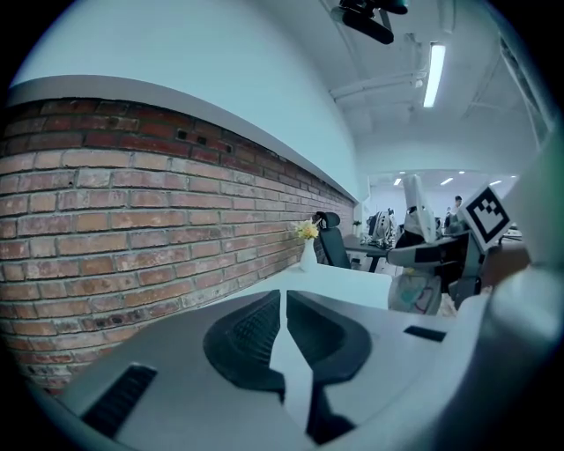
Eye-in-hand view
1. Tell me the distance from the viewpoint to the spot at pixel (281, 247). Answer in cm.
79.2 centimetres
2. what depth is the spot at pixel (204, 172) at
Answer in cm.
43.0 centimetres
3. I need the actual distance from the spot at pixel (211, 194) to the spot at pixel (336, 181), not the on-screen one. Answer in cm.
114.2 centimetres
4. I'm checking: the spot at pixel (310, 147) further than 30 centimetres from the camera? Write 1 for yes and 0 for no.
1
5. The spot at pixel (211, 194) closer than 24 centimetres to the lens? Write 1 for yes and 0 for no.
0
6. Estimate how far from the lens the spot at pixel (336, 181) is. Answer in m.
1.219 metres
